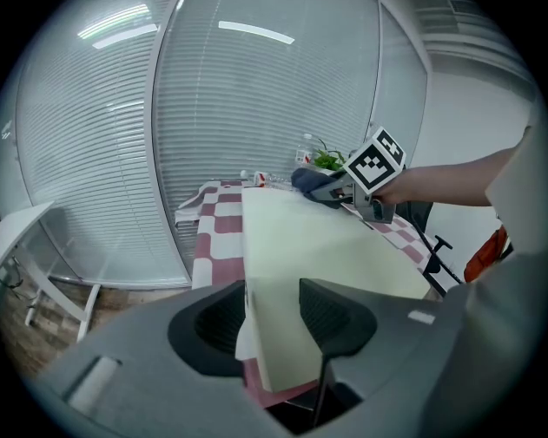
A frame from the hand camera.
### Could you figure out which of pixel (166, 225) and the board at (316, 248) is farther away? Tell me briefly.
Pixel (166, 225).

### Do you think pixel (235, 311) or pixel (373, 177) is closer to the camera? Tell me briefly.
It's pixel (235, 311).

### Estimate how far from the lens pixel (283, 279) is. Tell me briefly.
About 11.1 cm from the camera.

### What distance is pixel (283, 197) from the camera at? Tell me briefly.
It's roughly 22.9 cm from the lens.

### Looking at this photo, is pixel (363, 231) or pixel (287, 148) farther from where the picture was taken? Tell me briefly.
Pixel (287, 148) lies farther out.

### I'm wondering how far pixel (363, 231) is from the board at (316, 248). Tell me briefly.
Roughly 9.2 cm in a straight line.

